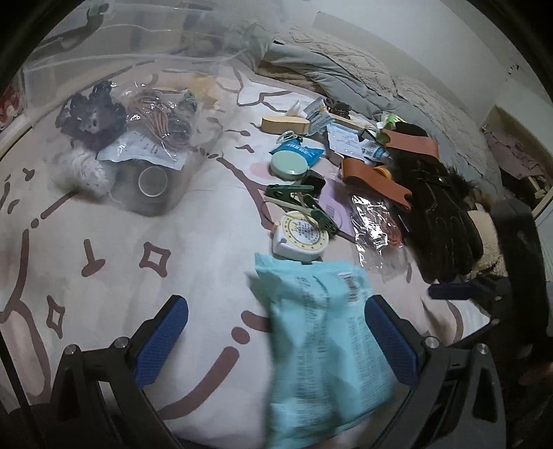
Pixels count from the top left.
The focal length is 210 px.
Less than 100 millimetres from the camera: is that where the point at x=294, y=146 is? no
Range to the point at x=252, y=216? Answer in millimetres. about 206 millimetres
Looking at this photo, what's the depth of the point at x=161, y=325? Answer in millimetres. about 80 millimetres
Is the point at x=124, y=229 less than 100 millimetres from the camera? no
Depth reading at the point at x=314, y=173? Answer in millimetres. about 252 millimetres
